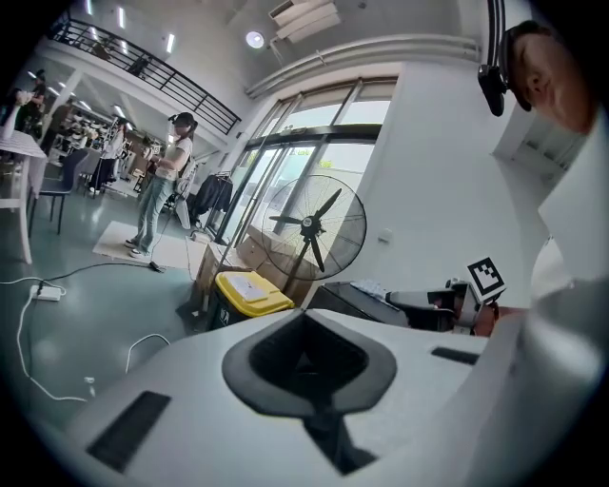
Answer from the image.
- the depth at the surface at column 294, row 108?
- It's roughly 290.7 centimeters from the lens.
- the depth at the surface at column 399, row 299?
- It's roughly 20.5 centimeters from the lens.
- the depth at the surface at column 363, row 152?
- It's roughly 167.3 centimeters from the lens.
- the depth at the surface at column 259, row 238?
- It's roughly 143.2 centimeters from the lens.
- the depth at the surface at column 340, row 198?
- It's roughly 103.3 centimeters from the lens.
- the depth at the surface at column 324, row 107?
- It's roughly 232.8 centimeters from the lens.
